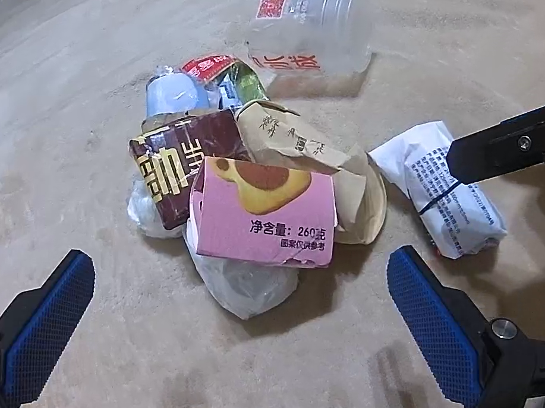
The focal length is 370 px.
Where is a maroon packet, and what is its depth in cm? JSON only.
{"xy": [170, 154], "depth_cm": 17.8}
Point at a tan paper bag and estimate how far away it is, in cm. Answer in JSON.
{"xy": [276, 135], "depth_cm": 18.7}
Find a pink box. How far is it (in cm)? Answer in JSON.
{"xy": [272, 216], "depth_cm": 14.4}
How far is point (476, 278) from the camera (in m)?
0.159
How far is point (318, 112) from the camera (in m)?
0.243
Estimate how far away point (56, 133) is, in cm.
30.9
